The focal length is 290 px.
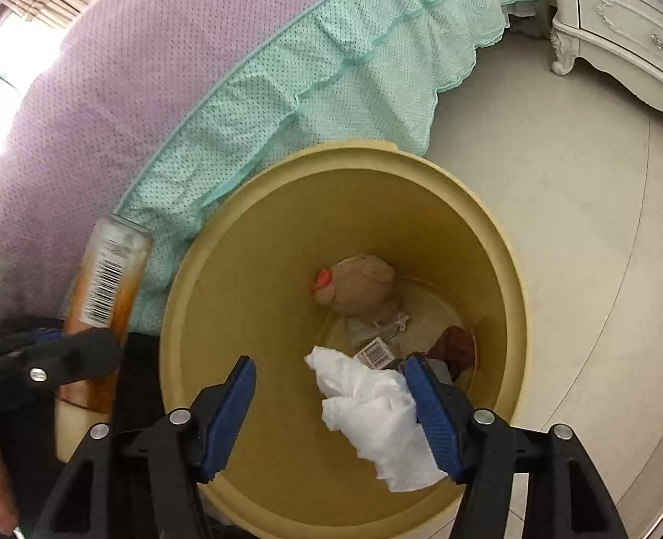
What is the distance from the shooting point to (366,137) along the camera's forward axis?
1.052 feet

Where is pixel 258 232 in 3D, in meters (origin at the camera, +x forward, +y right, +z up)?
(0.280, -0.072, 0.037)

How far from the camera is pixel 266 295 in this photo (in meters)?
0.34

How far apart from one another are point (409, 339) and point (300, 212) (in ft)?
0.80

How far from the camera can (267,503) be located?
0.16 metres

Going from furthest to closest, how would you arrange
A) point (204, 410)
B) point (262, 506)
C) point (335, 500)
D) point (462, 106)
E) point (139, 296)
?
point (462, 106) → point (139, 296) → point (335, 500) → point (262, 506) → point (204, 410)

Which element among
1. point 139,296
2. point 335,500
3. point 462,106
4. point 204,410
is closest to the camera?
point 204,410

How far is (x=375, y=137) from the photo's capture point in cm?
32.7

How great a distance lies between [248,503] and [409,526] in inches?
4.57

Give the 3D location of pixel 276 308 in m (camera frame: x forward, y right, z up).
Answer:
(0.357, -0.068, -0.048)

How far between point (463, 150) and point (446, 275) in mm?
297

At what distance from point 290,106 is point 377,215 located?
0.13 metres

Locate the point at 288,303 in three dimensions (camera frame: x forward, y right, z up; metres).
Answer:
(0.370, -0.055, -0.043)

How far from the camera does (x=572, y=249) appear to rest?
33.0 cm

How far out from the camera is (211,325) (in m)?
0.28

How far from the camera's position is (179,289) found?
0.25 metres

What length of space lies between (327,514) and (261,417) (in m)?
0.16

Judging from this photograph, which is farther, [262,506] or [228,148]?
[228,148]

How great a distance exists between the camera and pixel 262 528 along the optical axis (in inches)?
5.19

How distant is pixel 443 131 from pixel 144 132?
1.684 feet

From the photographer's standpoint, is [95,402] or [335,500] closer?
[95,402]

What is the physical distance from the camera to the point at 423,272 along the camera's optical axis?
14.00 inches

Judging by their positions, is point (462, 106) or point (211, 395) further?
point (462, 106)
